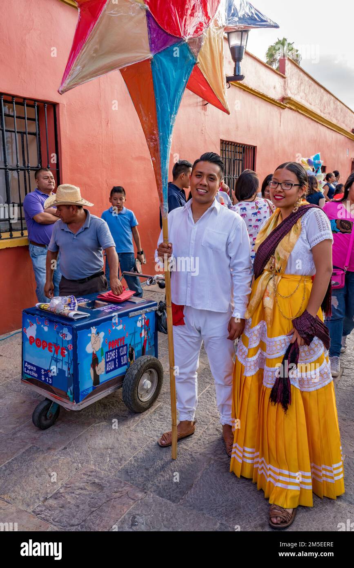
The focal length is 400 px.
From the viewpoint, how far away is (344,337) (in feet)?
15.0

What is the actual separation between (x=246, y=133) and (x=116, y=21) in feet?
29.1

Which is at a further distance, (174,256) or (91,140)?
(91,140)

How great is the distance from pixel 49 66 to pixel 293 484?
5420 mm

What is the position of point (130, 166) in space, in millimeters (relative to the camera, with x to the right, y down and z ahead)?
(-782, -1990, 6742)

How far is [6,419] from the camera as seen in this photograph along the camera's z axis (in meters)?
3.26

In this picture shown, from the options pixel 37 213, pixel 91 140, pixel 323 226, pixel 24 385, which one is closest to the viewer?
pixel 323 226

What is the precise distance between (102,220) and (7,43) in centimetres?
277

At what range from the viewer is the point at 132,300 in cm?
344

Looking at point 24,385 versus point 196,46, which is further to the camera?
point 24,385

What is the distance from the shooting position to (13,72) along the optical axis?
4.76 m

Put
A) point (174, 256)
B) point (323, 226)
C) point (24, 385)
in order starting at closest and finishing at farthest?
point (323, 226), point (174, 256), point (24, 385)

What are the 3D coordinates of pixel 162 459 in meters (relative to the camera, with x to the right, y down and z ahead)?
(-0.10, 1.21, 2.75)

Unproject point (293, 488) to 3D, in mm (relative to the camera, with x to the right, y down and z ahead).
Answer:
(662, 1165, 2264)

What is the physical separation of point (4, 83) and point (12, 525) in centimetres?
458

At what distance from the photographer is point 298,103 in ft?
44.9

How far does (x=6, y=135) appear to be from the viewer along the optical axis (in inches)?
213

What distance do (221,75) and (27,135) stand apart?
3.51 meters

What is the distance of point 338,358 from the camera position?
414 centimetres

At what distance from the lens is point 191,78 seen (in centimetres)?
281

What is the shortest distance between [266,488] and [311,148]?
15.7m

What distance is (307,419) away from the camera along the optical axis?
2336 mm

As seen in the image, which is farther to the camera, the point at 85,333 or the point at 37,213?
the point at 37,213
